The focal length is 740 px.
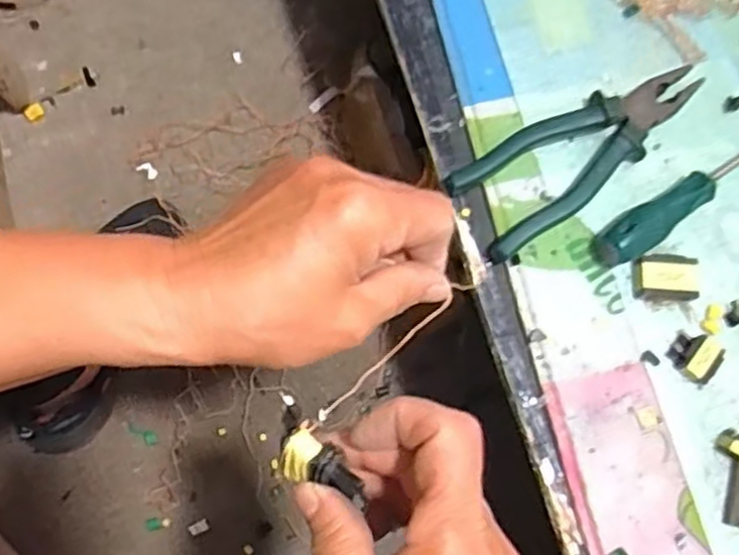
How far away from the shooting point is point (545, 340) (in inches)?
19.93

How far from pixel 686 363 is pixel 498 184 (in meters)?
0.174

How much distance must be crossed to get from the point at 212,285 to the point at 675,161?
0.394 metres

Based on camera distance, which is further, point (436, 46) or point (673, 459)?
point (436, 46)

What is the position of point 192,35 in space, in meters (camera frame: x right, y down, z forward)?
(-0.203, -0.276, 0.852)

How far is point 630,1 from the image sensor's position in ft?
1.853

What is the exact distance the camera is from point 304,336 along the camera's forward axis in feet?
0.927

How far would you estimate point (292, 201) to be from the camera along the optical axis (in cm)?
28.3

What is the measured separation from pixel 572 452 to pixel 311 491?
0.259 m

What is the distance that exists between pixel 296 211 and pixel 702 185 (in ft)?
1.154

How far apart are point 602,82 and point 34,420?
546mm

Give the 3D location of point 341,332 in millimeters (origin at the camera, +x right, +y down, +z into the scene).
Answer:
(-11, 21, 287)

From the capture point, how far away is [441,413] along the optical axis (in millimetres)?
258

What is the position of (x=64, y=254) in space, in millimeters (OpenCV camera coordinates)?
(-115, -9, 281)

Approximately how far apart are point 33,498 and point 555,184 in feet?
1.891

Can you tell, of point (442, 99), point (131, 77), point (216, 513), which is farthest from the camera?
point (131, 77)

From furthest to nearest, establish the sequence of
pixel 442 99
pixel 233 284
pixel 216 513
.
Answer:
1. pixel 216 513
2. pixel 442 99
3. pixel 233 284

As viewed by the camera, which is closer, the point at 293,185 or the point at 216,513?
the point at 293,185

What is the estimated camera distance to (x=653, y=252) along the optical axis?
0.509 m

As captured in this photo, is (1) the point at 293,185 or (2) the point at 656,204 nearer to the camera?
(1) the point at 293,185

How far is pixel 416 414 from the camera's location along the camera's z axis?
0.261 m

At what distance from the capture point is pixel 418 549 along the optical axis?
0.242m

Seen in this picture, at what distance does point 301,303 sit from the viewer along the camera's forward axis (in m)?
0.277
